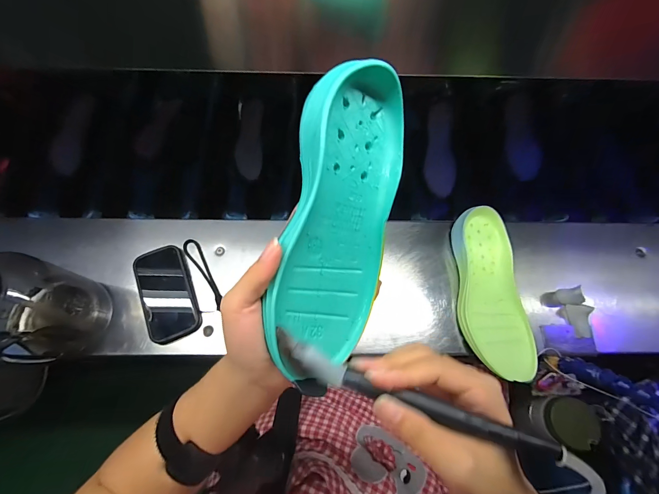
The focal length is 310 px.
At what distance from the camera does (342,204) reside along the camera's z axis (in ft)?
0.757

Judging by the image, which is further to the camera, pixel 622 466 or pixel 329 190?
pixel 622 466

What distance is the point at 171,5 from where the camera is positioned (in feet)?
1.800

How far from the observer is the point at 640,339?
529mm

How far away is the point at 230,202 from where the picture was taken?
25.33 inches

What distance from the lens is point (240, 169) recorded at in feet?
2.137

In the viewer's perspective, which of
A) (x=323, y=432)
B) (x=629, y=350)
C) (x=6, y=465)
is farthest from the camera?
(x=6, y=465)

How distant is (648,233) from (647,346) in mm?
222

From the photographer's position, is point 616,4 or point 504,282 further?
point 616,4

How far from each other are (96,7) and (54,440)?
1.418 m

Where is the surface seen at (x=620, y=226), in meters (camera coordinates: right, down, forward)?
(0.555, -0.038, 0.595)

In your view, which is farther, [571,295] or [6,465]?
[6,465]

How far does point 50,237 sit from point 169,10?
46.1 cm

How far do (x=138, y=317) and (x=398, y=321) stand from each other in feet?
1.392

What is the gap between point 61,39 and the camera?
0.483 m

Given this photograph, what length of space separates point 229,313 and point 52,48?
573mm

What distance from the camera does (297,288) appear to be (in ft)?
0.726

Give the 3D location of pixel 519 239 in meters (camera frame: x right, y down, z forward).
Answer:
(0.349, -0.014, 0.572)

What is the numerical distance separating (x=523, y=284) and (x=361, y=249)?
451mm

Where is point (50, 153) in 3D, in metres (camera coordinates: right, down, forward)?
(-0.565, -0.190, 0.632)

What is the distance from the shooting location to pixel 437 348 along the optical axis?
20.17 inches

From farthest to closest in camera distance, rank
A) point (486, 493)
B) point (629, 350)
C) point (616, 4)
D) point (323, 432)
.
1. point (616, 4)
2. point (629, 350)
3. point (323, 432)
4. point (486, 493)

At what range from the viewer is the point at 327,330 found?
9.27 inches
